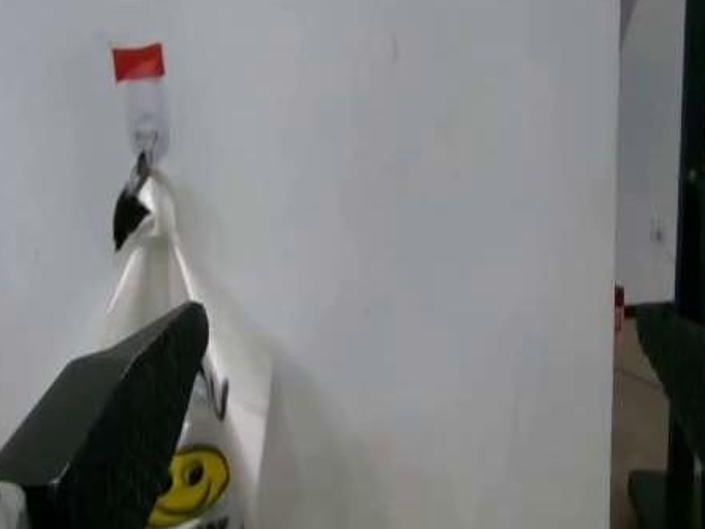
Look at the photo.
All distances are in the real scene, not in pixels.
The distance separating pixel 560,22 and pixel 518,482 is roughly 38.9 centimeters.
The depth of pixel 53,72 is 53.4 centimeters.
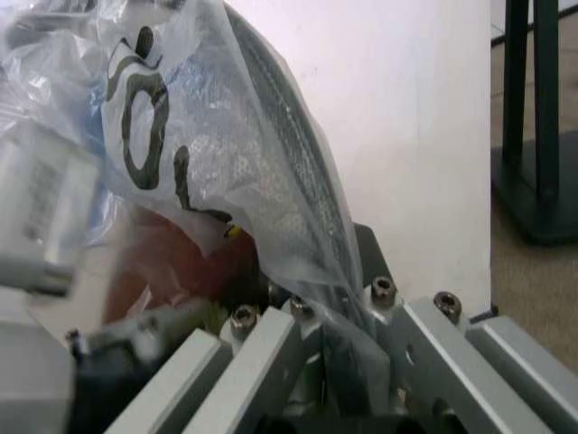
The distance separating pixel 368,89 and pixel 417,137 is roughly 10.2 centimeters.
The depth of pixel 474,203 is 50.6 centimeters.
